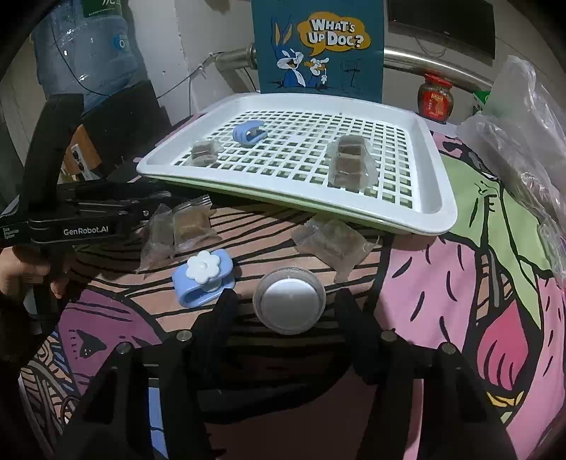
3D distance between the spot at (279,185) and the spot at (150,74) - 0.604 metres
the spot at (364,78) camera range - 0.306 metres
the spot at (279,142) z distance from camera - 0.236 metres
depth of the spot at (279,185) - 0.139 metres
